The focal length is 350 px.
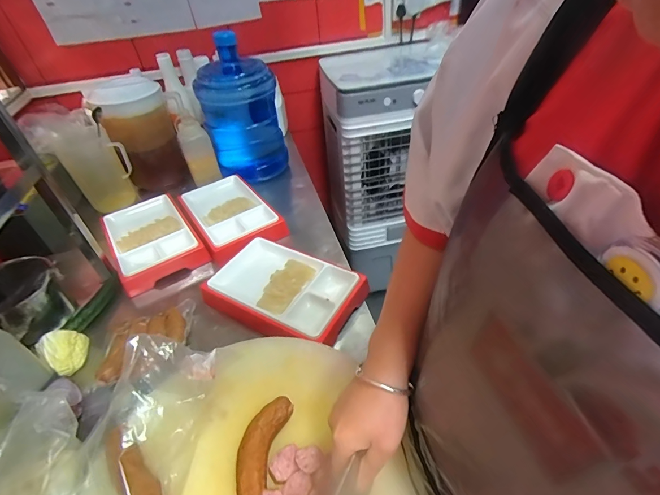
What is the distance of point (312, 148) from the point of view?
143.3 cm

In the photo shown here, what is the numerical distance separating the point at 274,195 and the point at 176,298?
1.472 feet

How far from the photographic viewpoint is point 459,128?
0.275 meters

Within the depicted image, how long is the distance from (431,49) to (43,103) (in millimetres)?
1101

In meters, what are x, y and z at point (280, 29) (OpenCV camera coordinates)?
(-0.151, -0.665, 1.076)

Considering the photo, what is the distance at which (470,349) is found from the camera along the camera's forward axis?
250mm

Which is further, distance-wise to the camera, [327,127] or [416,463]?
[327,127]

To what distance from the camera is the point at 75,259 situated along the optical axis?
850 mm

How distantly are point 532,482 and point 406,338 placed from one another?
0.165m

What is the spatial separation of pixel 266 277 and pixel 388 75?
0.746 meters

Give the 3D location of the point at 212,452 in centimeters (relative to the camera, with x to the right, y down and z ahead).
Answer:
(-15.4, 26.8, 45.9)

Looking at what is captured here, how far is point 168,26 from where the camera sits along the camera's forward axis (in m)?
0.948

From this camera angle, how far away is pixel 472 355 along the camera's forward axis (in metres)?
0.248

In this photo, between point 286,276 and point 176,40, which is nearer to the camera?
point 286,276

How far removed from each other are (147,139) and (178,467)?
0.777m

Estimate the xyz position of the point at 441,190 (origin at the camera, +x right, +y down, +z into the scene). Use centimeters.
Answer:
(9.9, -5.1, 31.2)

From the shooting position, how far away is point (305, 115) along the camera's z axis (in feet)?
4.384

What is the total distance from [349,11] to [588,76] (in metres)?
1.142

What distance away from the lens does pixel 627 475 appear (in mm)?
152

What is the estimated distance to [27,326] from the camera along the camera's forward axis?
0.628 meters

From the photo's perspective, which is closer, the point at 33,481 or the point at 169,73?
the point at 33,481

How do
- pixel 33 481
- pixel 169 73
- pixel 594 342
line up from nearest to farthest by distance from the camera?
pixel 594 342 < pixel 33 481 < pixel 169 73

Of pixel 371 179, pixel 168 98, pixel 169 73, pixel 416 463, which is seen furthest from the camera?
pixel 371 179
